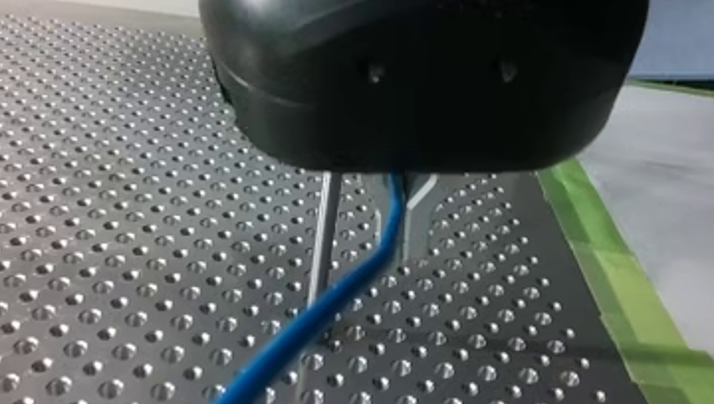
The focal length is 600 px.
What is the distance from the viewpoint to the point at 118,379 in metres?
0.244

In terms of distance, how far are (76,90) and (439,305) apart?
13.07 inches

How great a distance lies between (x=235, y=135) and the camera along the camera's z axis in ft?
1.434

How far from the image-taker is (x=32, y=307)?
0.270m

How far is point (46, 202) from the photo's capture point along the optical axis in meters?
0.343

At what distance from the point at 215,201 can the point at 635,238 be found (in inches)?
10.72

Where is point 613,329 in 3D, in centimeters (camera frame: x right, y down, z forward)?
(13.4, 6.7, 31.3)

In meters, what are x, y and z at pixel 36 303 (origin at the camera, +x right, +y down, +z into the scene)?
(-0.144, 0.046, 0.272)

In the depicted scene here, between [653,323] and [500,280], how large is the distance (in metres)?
0.082

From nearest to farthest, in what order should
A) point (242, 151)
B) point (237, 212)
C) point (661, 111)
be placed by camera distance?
point (237, 212)
point (242, 151)
point (661, 111)

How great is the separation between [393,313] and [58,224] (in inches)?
7.24

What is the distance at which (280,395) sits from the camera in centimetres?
24.8

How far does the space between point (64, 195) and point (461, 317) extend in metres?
0.233

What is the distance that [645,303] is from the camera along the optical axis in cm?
33.6

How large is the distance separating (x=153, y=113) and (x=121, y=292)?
0.648 feet

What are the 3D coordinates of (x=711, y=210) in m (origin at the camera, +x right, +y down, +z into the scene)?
(0.268, 0.007, 0.458)

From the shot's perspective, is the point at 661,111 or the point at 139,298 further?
the point at 661,111

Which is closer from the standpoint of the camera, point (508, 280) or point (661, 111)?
point (508, 280)

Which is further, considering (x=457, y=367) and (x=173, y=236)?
(x=173, y=236)

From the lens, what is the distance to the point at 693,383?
28.8 cm

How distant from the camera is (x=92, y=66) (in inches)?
19.85

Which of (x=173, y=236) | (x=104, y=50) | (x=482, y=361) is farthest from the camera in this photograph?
(x=104, y=50)

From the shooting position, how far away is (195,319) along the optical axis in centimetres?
27.8
